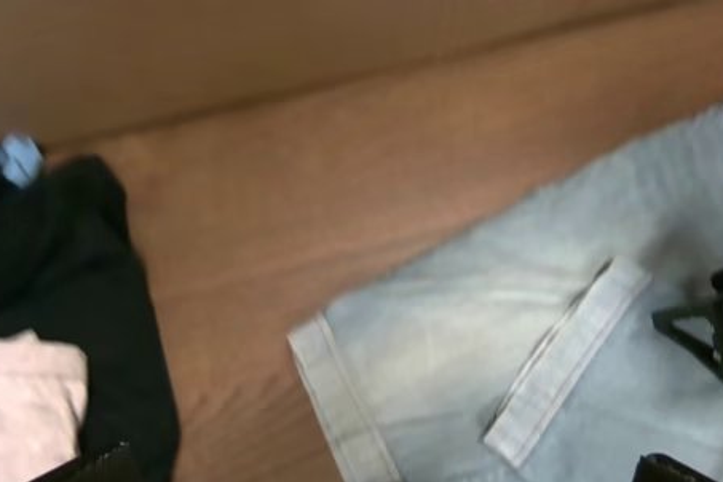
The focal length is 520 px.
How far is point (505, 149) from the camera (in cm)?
48.5
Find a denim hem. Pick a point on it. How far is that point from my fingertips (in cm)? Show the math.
Where the fingertips would meet: pixel (384, 471), depth ≈ 9.5 cm
Denim hem: pixel (562, 356), depth ≈ 44.4 cm
Forward = object depth - fingertip depth = 44.4 - 9.5 = 34.9 cm
Right of the fingertips ≈ 14.9 cm
Down from the fingertips ≈ 2.5 cm
Total distance = sqrt(forward^2 + right^2 + down^2) = sqrt(34.9^2 + 14.9^2 + 2.5^2) = 38.0 cm
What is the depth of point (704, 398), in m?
0.43
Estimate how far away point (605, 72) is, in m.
0.50
